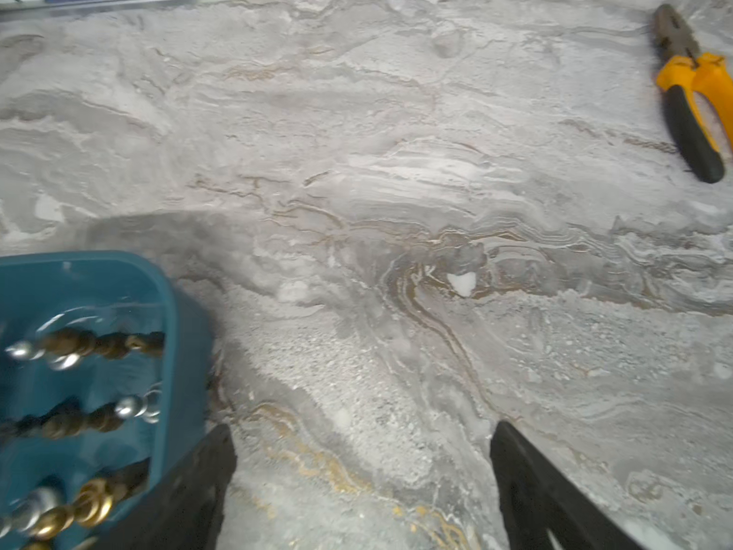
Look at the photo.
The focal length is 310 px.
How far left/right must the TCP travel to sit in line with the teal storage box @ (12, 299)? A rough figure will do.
To line the gripper up with the teal storage box @ (12, 299), it needs to move 24 centimeters to the left.

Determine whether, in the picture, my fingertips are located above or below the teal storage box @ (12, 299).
In the picture, the fingertips are below the teal storage box @ (12, 299).

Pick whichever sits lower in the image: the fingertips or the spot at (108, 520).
The spot at (108, 520) is lower in the image.

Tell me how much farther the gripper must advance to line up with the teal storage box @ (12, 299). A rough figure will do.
In the gripper's forward direction, the gap from the tips to the teal storage box @ (12, 299) measures 12 centimeters.

